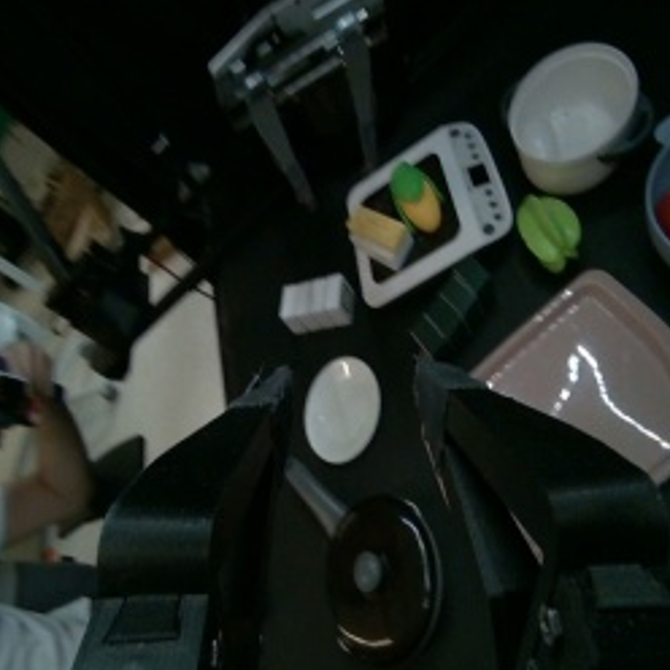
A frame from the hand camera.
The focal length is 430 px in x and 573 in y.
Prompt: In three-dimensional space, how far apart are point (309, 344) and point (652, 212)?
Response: Close to 0.390 m.

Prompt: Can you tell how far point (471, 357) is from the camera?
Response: 0.450 m or so.

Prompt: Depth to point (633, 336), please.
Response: I'd estimate 0.376 m.

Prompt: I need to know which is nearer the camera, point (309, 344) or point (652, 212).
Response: Point (652, 212) is in front.

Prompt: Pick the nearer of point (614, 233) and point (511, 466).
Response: point (511, 466)

